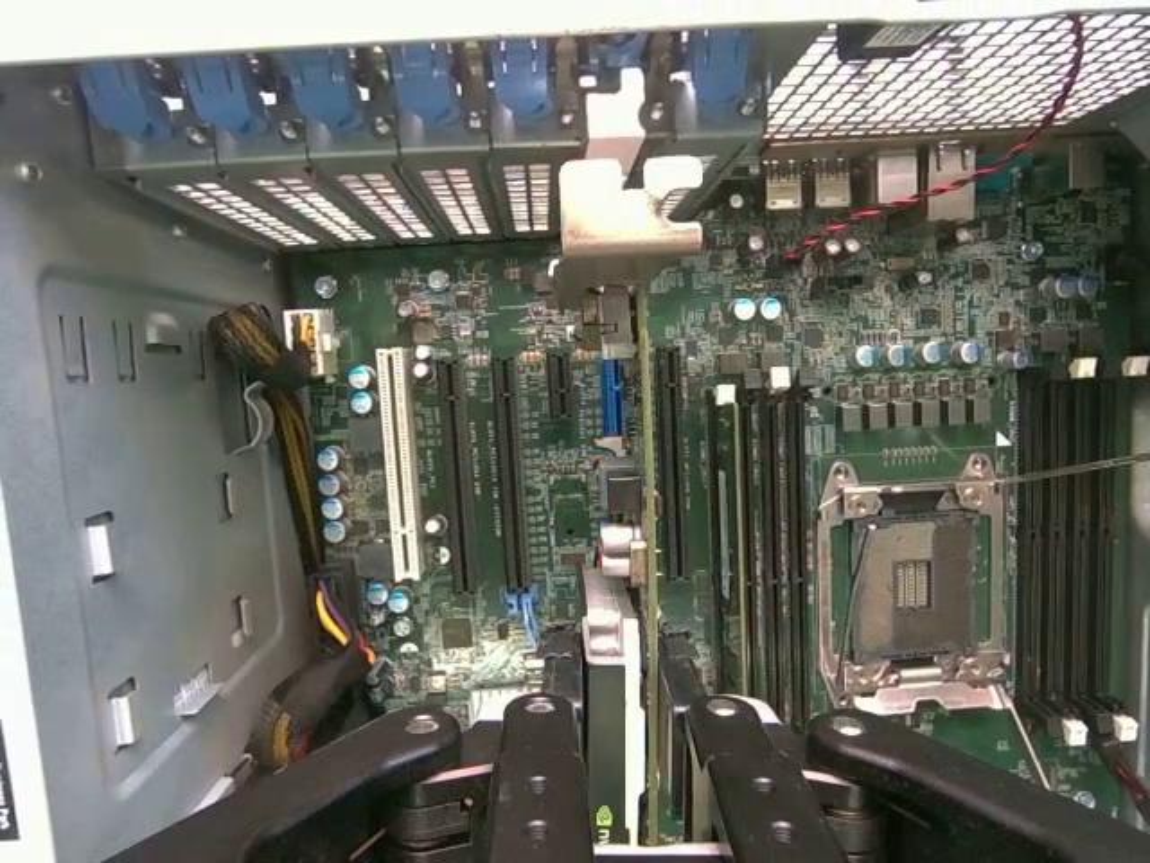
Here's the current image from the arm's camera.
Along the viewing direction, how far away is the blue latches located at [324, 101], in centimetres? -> 14.3cm.
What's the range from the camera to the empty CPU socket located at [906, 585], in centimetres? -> 28.0cm.
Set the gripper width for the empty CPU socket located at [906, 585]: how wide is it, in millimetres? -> 73mm.
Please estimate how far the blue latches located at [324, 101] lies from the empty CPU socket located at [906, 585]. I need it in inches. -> 10.3in.
